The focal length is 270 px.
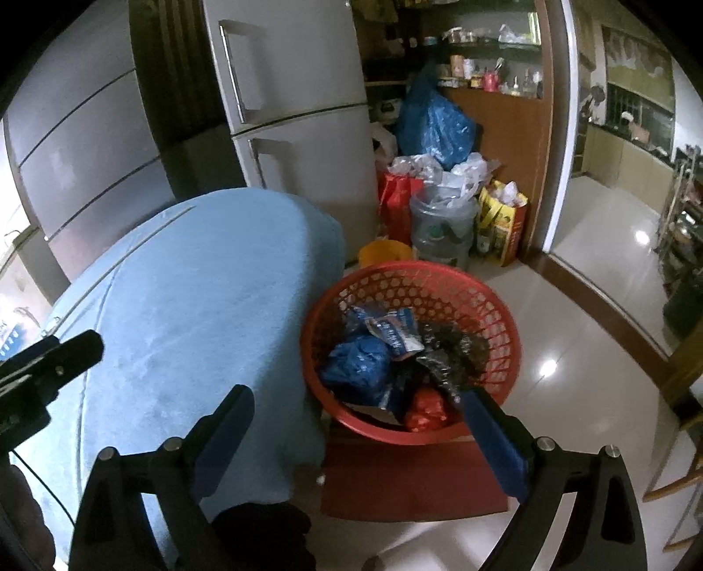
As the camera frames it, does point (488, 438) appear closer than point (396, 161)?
Yes

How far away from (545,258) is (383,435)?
55.98 inches

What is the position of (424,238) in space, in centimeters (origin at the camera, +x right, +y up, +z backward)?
(26.2, 26.6, -97.7)

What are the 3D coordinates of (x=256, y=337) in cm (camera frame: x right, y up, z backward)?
(-9.2, -2.6, -24.0)

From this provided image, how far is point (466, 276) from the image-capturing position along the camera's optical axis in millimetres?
335

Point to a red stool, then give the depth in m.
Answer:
(409, 479), 0.291 m

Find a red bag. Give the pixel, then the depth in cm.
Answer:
(426, 406), 26.2 cm

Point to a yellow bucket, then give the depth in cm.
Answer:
(385, 253), 100.1 cm

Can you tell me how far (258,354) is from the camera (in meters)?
0.226

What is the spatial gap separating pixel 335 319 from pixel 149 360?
23.3 cm

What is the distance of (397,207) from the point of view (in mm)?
1060

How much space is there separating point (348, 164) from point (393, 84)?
2.327 ft

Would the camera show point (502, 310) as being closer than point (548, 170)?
Yes

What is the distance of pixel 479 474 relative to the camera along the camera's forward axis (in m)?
0.276

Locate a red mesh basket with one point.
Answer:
(492, 303)

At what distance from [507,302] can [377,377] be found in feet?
3.177

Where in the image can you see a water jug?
(444, 229)

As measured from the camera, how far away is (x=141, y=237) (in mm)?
521

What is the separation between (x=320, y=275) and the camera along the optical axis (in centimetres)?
32.5

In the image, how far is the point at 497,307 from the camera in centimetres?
29.6

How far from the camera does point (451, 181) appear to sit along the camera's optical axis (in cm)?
101.4

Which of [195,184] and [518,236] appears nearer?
[518,236]
